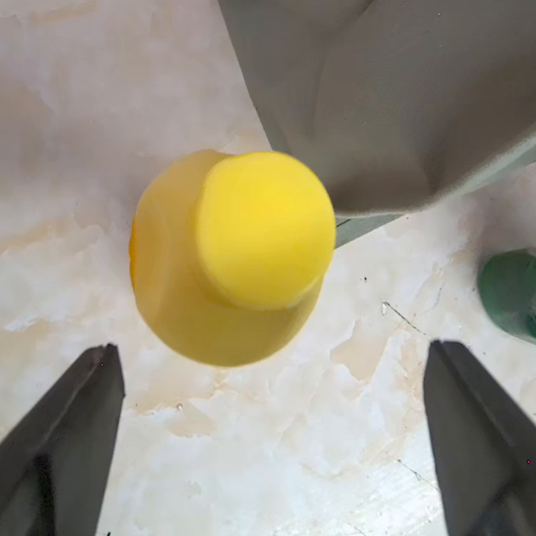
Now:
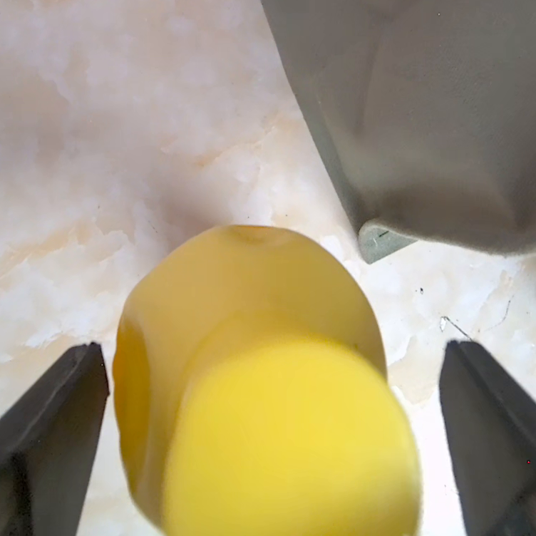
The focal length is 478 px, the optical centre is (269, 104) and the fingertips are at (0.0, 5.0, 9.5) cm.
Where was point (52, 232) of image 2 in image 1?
[32, 225]
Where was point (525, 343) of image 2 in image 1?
[455, 325]
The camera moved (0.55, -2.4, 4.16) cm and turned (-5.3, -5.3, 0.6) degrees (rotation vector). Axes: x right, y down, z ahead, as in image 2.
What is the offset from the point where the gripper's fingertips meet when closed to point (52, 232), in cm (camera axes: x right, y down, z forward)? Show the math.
In image 1: (32, 225)
Lens distortion: small
Without the rotation = (32, 225) rotated by (5.3, 5.3, -0.6) degrees = (90, 177)
Disparity in y = 177 - 232 = -55 px
Pixels from centre = 177 - 104 = 73 px
Depth = (focal length * move down - pixels from centre * move ahead) / disparity = (478 * (-2.4) - 73 * 4.16) / (-55) = (-1147.2 - 303.68) / (-55) = -1450.88 / (-55) = 26.4 cm
Right of the camera ≈ -12.0 cm
Down from the camera ≈ 6.6 cm
From the fingertips = (right, down, depth) - fingertips = (-12.0, 6.6, 26.4) - (0.0, 5.0, 9.5) = (-12.0, 1.6, 16.9) cm
Between the fingers? no
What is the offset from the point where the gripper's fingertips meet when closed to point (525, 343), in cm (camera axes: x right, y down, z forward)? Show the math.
In image 1: (455, 325)
Lens distortion: small
Without the rotation = (455, 325) rotated by (5.3, 5.3, -0.6) degrees = (502, 279)
Disparity in y = 279 - 343 = -64 px
Pixels from centre = 279 - 104 = 175 px
Depth = (focal length * move down - pixels from centre * move ahead) / disparity = (478 * (-2.4) - 175 * 4.16) / (-64) = (-1147.2 - 728) / (-64) = -1875.2 / (-64) = 29.3 cm
Right of the camera ≈ 15.7 cm
Down from the camera ≈ 13.8 cm
From the fingertips = (right, down, depth) - fingertips = (15.7, 13.8, 29.3) - (0.0, 5.0, 9.5) = (15.7, 8.8, 19.8) cm
Between the fingers? no
